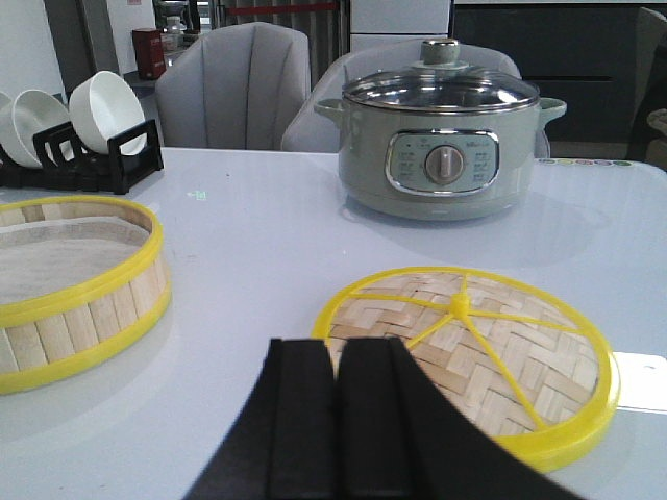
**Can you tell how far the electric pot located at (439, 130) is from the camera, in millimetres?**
541 mm

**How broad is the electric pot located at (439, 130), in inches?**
10.1 in

